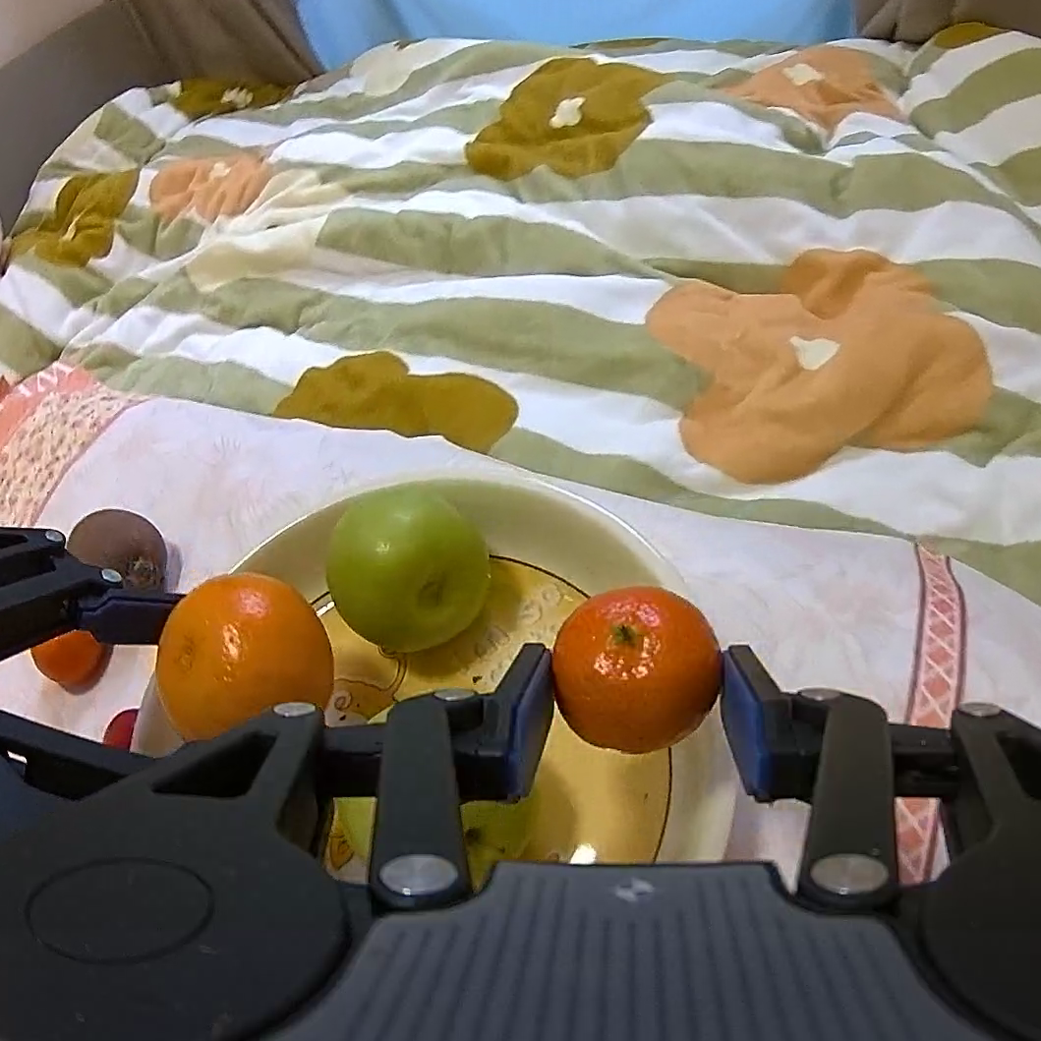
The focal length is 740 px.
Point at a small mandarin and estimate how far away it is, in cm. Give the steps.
Position in the image: (637, 668)
Edges: (636, 586), (636, 754)
Size in pixels = 754 - 586 = 168 px
Physical size ~ 3.2 cm
Depth = focal length * physical size / size in pixels = 740 * 3.2 / 168 = 14.1 cm
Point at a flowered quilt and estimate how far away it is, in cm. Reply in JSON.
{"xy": [721, 278], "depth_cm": 63.8}
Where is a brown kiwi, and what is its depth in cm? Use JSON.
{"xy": [121, 544], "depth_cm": 26.3}
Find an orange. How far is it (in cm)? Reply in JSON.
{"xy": [244, 657], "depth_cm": 17.9}
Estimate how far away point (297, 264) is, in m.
0.77
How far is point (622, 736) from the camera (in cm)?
13.0
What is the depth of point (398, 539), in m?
0.22
